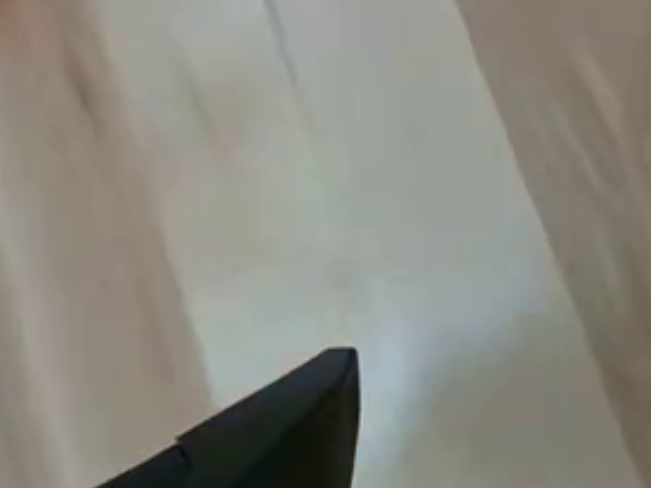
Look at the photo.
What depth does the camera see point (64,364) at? Approximately 20 cm
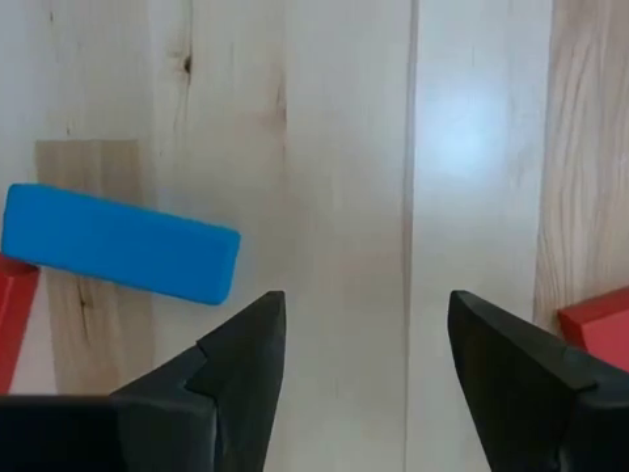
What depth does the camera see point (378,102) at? Approximately 14 cm
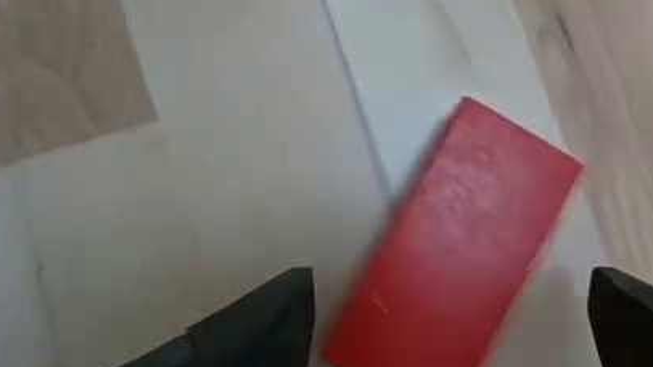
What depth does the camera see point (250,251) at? Approximately 12 cm
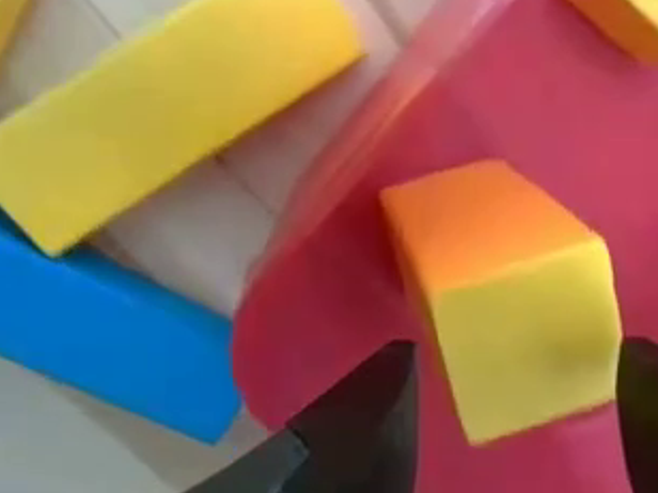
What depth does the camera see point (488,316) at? Approximately 11 cm
